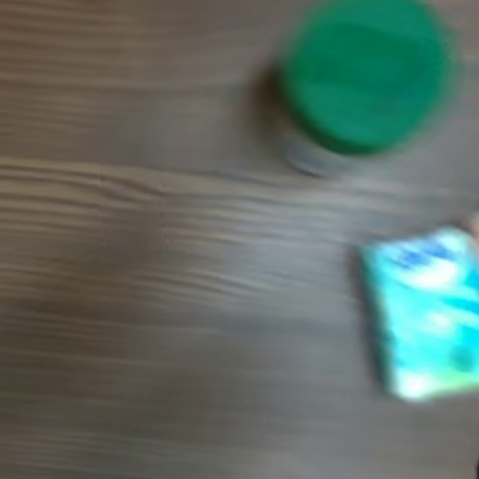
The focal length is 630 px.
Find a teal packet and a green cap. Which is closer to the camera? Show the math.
Teal packet: pixel (426, 282), depth ≈ 29.0 cm
Green cap: pixel (370, 64), depth ≈ 24.0 cm
Comparison: 24.0 < 29.0
Closer: green cap
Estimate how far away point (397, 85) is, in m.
0.24
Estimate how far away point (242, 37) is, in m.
0.33
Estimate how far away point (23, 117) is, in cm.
32.1
